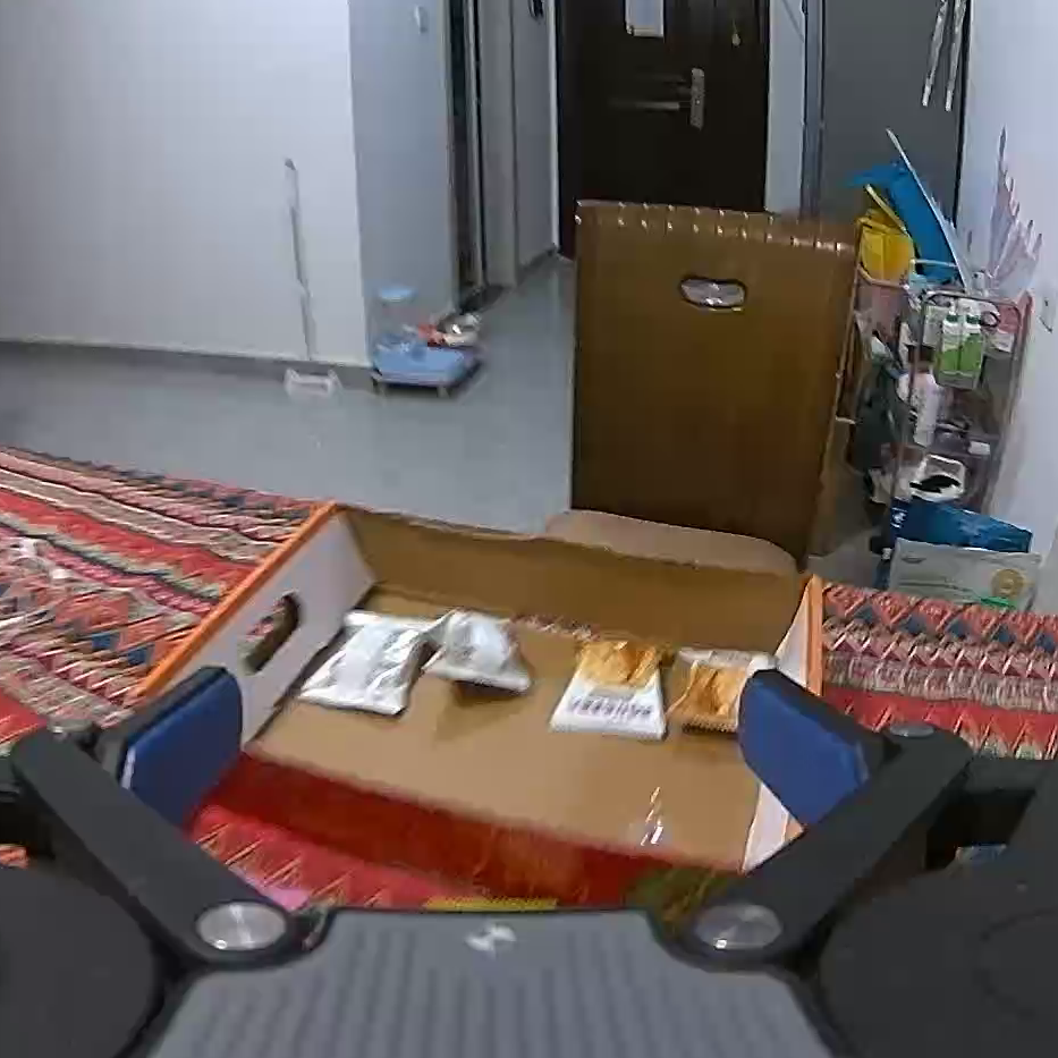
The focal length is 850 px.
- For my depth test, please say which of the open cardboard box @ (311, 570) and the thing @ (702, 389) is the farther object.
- The thing @ (702, 389).
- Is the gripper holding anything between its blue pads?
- No, the gripper is open and nothing is gripped between its pads.
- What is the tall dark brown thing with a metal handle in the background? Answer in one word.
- Door
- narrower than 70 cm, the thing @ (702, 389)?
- Yes.
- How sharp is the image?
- The image is somewhat blurry and grainy, with soft detail throughout.
